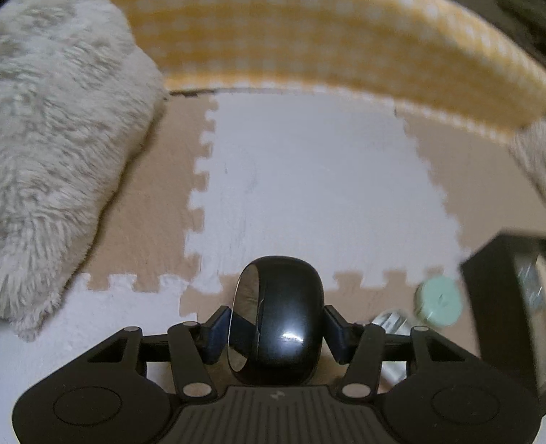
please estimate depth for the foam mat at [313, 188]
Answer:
26.9 centimeters
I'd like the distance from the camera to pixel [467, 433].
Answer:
3.2 centimeters
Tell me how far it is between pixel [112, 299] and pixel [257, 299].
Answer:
13.7 centimeters
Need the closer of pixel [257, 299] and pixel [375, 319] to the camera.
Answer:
Pixel [257, 299]
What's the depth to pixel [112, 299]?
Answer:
18.6 centimeters
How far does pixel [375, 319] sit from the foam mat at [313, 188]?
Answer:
14.0 centimeters
